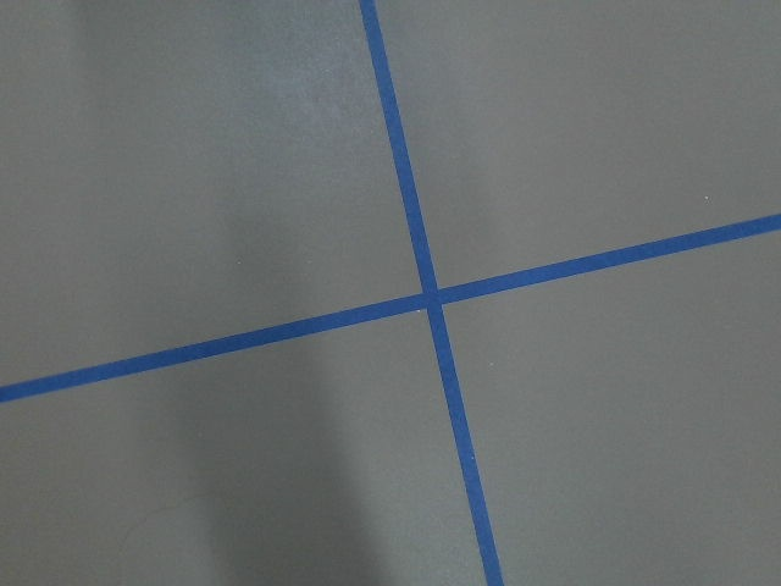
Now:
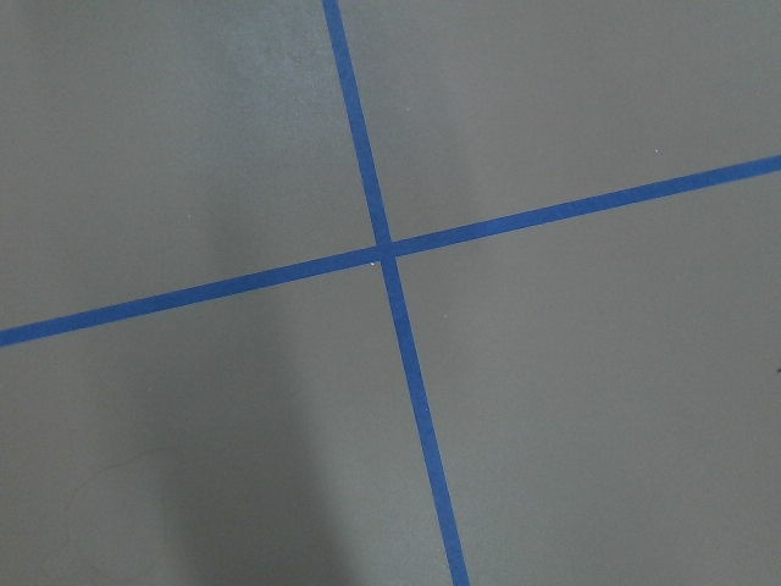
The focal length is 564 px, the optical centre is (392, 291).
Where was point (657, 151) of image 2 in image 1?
[706, 199]
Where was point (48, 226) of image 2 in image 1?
[100, 272]
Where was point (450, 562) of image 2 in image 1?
out of view
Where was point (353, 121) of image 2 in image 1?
[400, 168]
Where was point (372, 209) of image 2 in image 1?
[419, 256]
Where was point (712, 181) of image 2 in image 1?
[762, 229]
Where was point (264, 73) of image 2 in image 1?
[312, 121]
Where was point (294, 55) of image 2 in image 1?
[342, 103]
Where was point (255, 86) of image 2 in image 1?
[303, 133]
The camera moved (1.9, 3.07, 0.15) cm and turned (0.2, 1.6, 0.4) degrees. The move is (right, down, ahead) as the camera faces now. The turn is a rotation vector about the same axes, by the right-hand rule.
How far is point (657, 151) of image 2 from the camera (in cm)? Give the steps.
In image 1: (706, 199)
Lens distortion: small
With the camera's turn undone = (706, 199) rotated by (-0.2, -1.6, -0.4) degrees = (685, 200)
Parallax in y = 200 − 151 = 49 px
Pixels from centre = 200 − 291 = -91 px
Depth = (focal length × move down − pixels from centre × move ahead) ÷ parallax = (564 × 3.07 − (-91) × 0.15) ÷ 49 = (1731.48 − (-13.65)) ÷ 49 = 1745.13 ÷ 49 = 35.6 cm
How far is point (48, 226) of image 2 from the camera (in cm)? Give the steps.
In image 1: (100, 272)
Lens distortion: small
With the camera's turn undone = (100, 272) rotated by (-0.2, -1.6, -0.4) degrees = (80, 276)
Parallax in y = 276 − 226 = 50 px
Pixels from centre = 276 − 291 = -15 px
Depth = (focal length × move down − pixels from centre × move ahead) ÷ parallax = (564 × 3.07 − (-15) × 0.15) ÷ 50 = (1731.48 − (-2.25)) ÷ 50 = 1733.73 ÷ 50 = 34.7 cm
